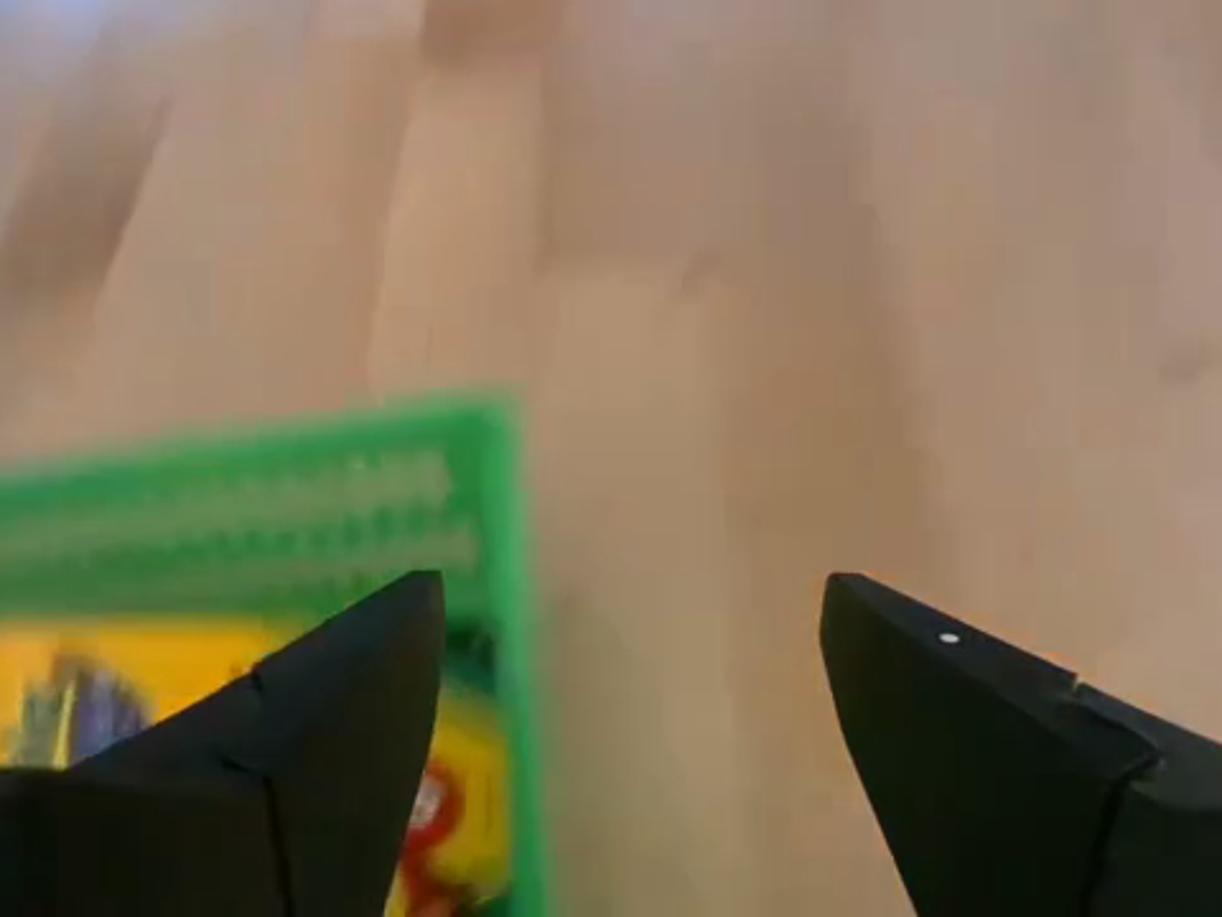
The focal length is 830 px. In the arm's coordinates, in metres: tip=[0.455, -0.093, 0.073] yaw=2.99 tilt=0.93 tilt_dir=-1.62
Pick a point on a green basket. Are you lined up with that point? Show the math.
Green basket: pixel (273, 520)
Where the gripper would land, going straight down: (656, 750)
Error right in the picture ≈ -0.074 m
Error up in the picture ≈ 0.039 m
Picture right, in the arm's axes = (cos(yaw), sin(yaw)) = (cos(2.99), sin(2.99)) = (-0.989, 0.151)
Picture up, in the arm's axes = (-sin(yaw), cos(yaw)) = (-0.151, -0.989)
Move = error right × picture right + error up × picture up = -0.074 × (-0.989, 0.151) + 0.039 × (-0.151, -0.989) = (0.067, -0.050) m
New position = tip + move = (0.455, -0.093) + (0.067, -0.050) = (0.522, -0.143) m
Length of the move = √(0.067² + (-0.050)²) = 0.084 m
Lined up (within 0.02 m)? 0.084 ≥ 0.02, so no
